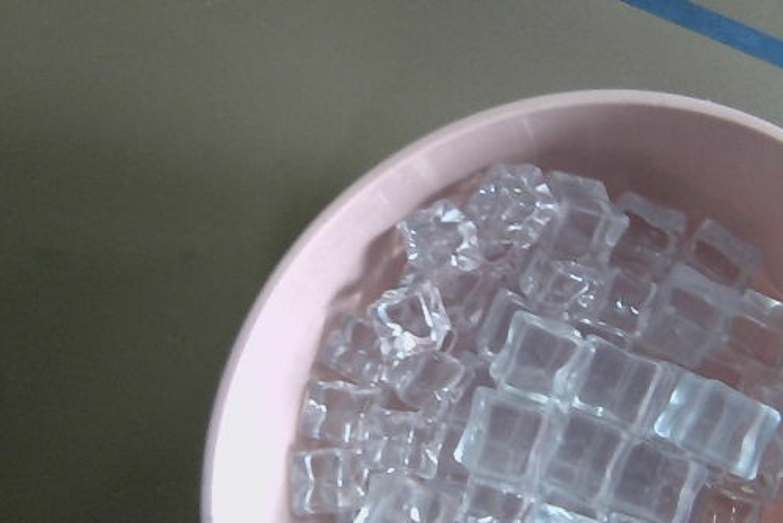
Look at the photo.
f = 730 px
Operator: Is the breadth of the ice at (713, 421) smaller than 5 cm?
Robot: Yes.
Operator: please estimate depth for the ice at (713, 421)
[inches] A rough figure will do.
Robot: 8
